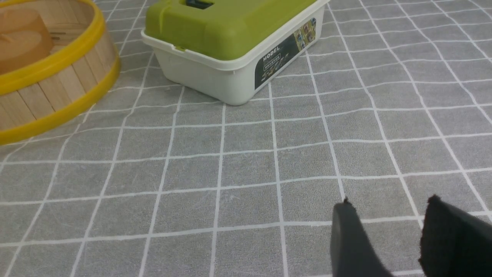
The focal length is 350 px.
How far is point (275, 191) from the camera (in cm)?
27.4
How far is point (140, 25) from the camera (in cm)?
55.6
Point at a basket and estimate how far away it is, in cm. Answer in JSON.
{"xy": [54, 89], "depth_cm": 35.3}
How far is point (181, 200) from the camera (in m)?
0.279
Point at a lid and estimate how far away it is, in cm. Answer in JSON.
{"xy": [217, 28], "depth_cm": 30.7}
